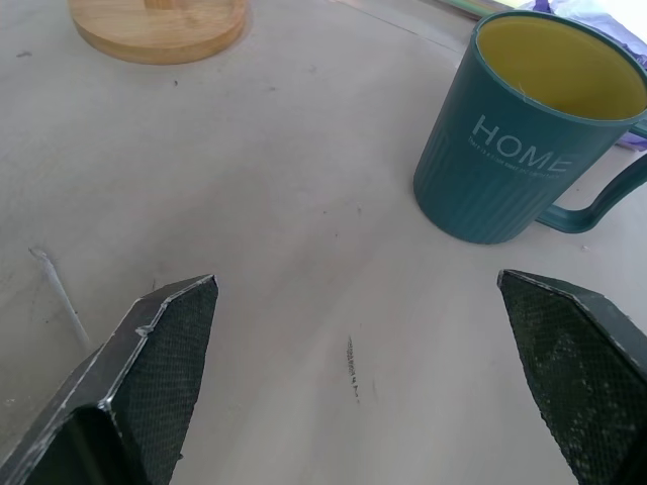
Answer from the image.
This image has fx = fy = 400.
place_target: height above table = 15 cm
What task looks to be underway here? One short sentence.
The open gripper is over a table with a mug nearby, but the exact task isn't clear.

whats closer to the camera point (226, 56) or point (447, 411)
point (447, 411)

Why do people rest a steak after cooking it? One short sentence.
Resting helps the meat hold on to its juices when you cut it.

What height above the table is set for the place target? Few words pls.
15 cm above the table

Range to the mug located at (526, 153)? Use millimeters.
156

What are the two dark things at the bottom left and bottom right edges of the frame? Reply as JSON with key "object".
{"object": "gripper fingers"}

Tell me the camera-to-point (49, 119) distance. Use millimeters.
225

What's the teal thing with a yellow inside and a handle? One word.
Mug

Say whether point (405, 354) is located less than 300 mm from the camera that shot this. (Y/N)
Y

